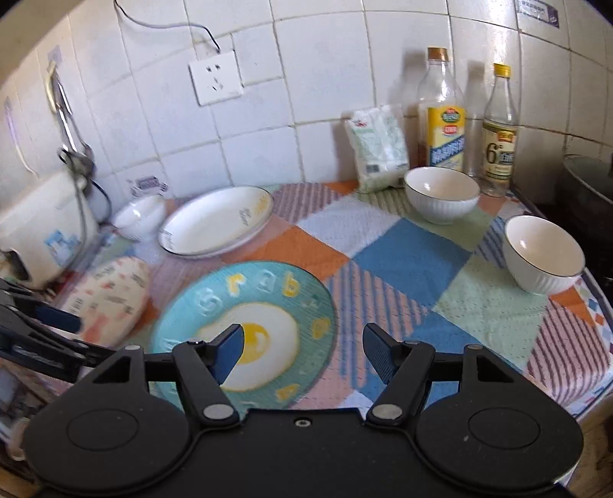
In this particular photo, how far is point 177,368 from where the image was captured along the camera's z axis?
7.7cm

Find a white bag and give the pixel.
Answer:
[377,145]

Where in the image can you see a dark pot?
(586, 191)

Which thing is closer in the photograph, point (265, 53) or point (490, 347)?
point (490, 347)

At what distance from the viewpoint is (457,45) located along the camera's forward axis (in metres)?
0.328

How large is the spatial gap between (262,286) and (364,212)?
214 mm

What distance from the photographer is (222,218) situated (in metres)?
0.495

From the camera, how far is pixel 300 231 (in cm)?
43.5

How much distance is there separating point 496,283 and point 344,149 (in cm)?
35.4

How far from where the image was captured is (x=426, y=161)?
0.431 meters

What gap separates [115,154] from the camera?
0.525 meters

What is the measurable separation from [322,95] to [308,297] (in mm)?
356

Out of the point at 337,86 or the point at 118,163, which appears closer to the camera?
the point at 337,86

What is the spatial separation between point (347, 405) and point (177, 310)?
0.214 meters

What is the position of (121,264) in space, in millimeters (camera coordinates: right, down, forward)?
(-302, -2, 411)

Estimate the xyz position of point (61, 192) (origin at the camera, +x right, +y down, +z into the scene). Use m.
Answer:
(-0.518, -0.157, 0.437)

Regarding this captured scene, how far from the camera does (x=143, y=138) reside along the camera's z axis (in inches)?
19.79

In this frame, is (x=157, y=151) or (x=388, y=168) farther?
(x=157, y=151)

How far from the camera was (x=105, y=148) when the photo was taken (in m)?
0.515
